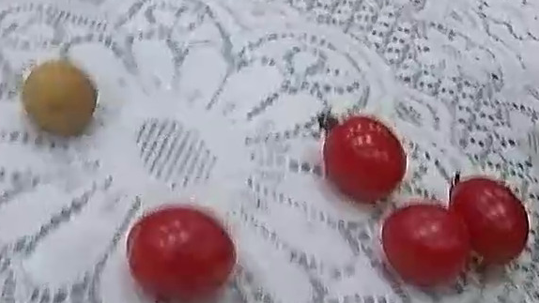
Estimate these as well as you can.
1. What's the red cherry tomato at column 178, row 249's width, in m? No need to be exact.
About 0.03 metres across.
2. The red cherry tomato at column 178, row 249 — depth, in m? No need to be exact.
The depth is 0.20 metres.
